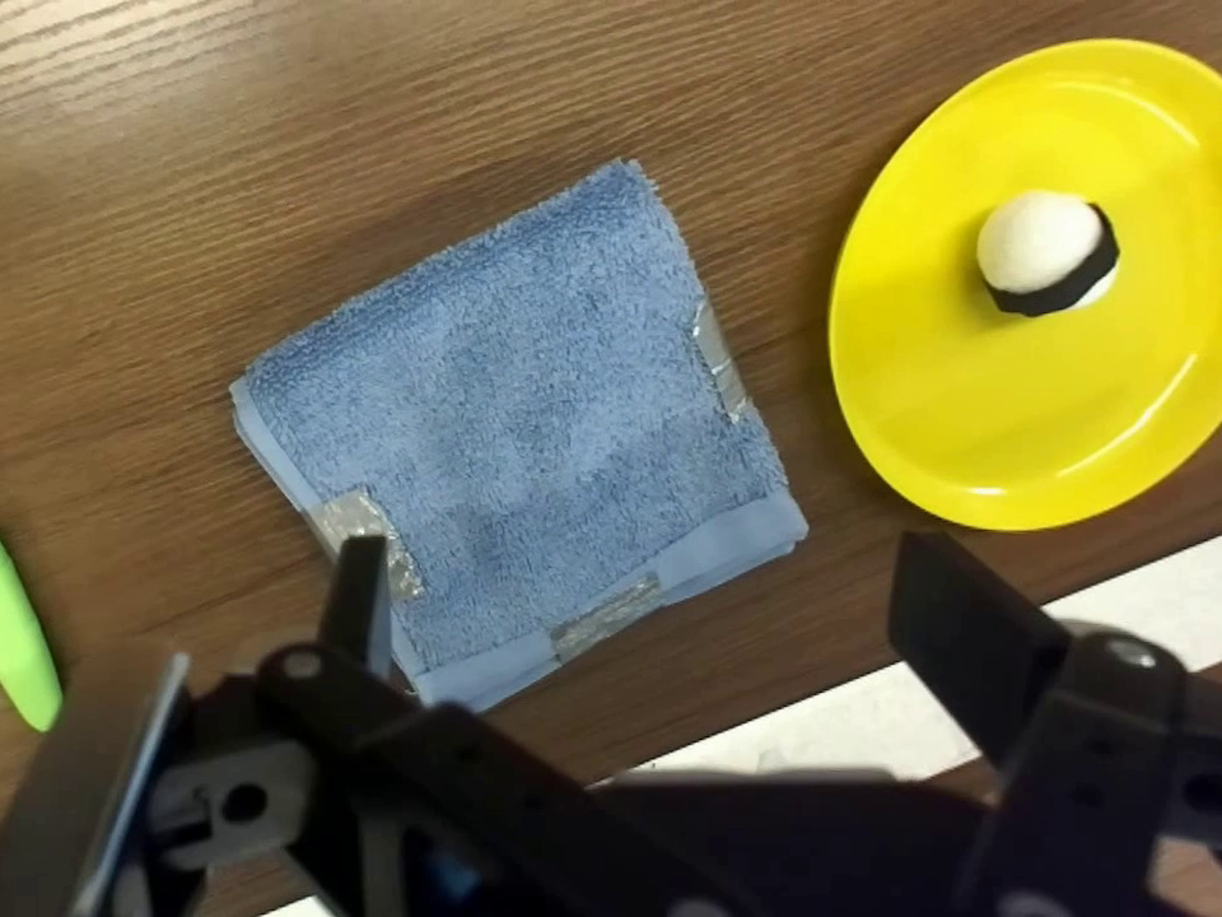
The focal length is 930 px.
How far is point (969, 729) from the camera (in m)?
0.137
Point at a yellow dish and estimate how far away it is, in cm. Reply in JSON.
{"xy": [943, 369], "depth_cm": 36.5}
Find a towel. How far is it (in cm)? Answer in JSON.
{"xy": [521, 434], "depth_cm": 34.2}
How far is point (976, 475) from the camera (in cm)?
38.1
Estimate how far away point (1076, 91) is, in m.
0.336
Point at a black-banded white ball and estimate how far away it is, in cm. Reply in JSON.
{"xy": [1043, 246], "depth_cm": 31.8}
